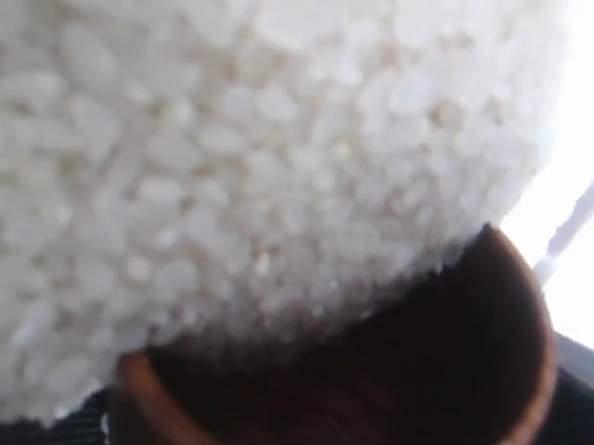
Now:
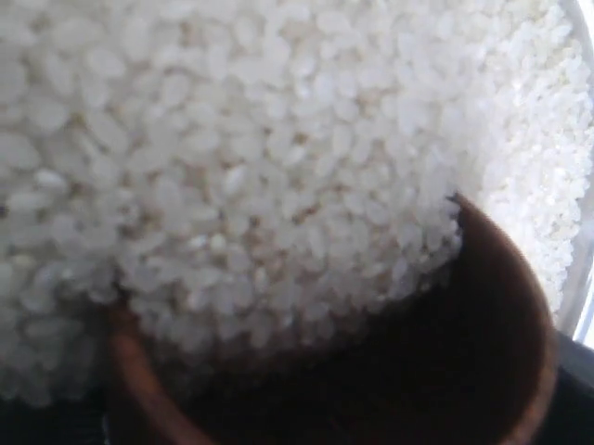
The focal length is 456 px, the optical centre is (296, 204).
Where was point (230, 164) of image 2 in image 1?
moved
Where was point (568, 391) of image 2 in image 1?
on the gripper
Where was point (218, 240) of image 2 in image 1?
moved
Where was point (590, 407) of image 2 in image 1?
on the gripper
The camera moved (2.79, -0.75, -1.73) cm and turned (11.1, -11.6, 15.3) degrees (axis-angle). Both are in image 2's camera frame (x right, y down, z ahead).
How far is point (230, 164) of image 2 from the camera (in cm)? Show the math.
In image 1: it moved, so can't triangulate
Depth by eye ≈ 7.0 cm
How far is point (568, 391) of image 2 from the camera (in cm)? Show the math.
In image 1: it moves with the camera, so can't triangulate
Depth by eye ≈ 7.1 cm
